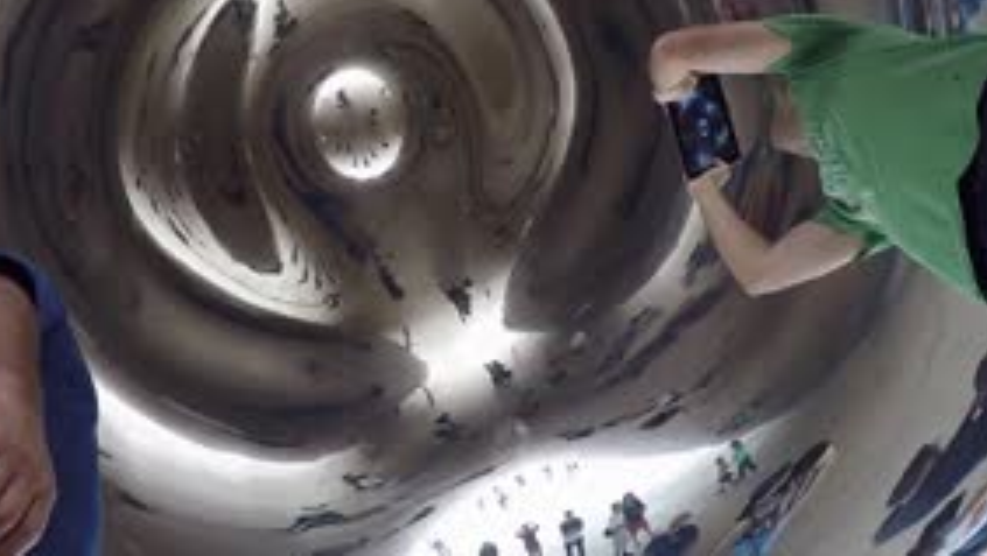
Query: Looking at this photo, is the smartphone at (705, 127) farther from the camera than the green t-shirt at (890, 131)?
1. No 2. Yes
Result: 2
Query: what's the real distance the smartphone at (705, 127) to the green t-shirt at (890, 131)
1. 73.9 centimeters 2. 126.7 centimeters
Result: 1
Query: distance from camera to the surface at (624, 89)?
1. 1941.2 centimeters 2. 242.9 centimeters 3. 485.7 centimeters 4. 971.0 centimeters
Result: 3
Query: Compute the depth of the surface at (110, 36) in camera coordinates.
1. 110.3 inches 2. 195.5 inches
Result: 2
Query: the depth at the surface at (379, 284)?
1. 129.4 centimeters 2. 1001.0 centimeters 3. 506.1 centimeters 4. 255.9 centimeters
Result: 3
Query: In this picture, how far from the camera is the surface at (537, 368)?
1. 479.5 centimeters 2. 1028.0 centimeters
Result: 1
